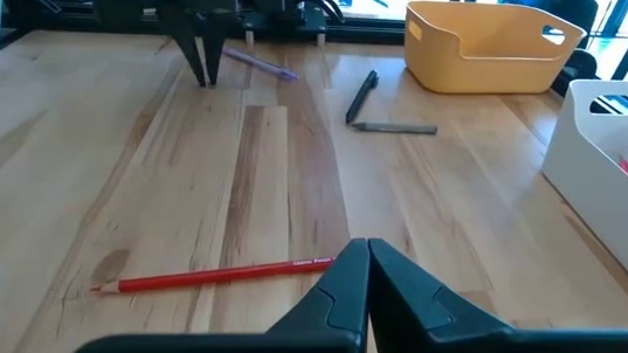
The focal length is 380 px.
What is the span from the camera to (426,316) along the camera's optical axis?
6.1cm

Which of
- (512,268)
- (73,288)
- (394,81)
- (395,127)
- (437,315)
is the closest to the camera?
(437,315)

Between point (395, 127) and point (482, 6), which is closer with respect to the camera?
point (395, 127)

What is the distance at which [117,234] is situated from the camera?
0.26m

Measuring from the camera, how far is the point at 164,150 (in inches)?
13.35

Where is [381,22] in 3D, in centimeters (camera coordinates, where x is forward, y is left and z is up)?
(62.6, -11.2, 25.3)

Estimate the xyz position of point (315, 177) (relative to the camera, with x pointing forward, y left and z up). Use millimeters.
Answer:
(319, -2, -1)

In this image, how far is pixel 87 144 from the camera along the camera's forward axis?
34.0cm

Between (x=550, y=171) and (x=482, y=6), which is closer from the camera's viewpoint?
(x=550, y=171)

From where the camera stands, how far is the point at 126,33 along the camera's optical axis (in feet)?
1.85

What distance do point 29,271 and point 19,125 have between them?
19.0cm

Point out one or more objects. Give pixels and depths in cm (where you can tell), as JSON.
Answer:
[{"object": "red pencil", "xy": [216, 275], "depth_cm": 23.0}, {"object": "clear purple pen", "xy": [260, 64]}]

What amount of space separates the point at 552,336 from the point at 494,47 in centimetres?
61.1

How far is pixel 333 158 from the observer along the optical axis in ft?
1.12

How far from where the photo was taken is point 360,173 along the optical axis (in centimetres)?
32.4

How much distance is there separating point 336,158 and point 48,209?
8.68 inches

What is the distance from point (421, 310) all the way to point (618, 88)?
1.200 feet

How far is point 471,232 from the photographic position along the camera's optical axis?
27.3 cm
